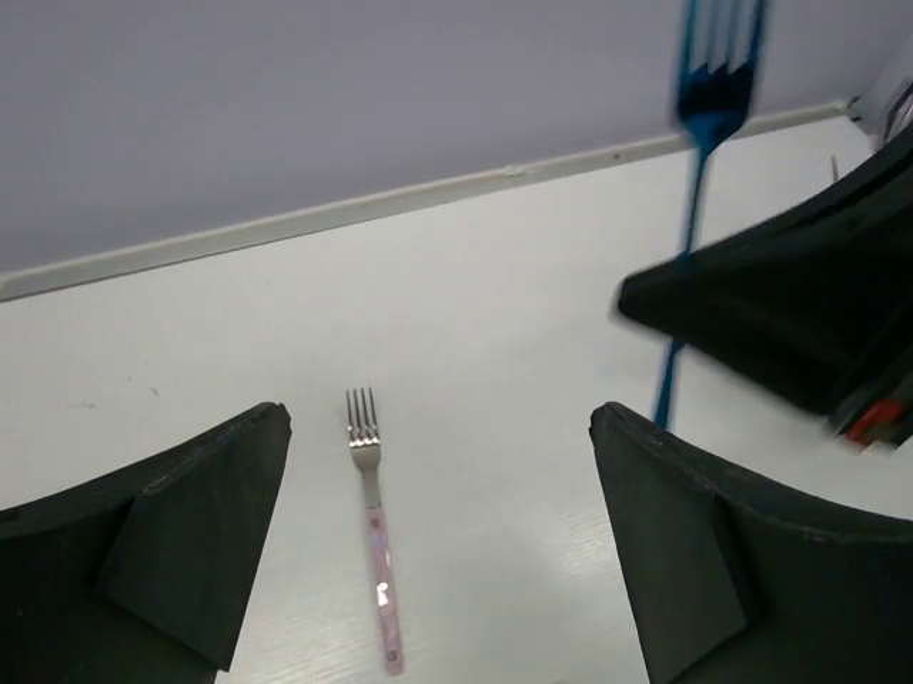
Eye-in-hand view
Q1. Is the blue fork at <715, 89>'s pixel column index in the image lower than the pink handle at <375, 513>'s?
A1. no

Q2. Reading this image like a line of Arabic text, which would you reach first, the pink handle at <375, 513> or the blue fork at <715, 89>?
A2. the blue fork

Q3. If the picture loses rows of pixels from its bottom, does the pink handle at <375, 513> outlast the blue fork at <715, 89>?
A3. no

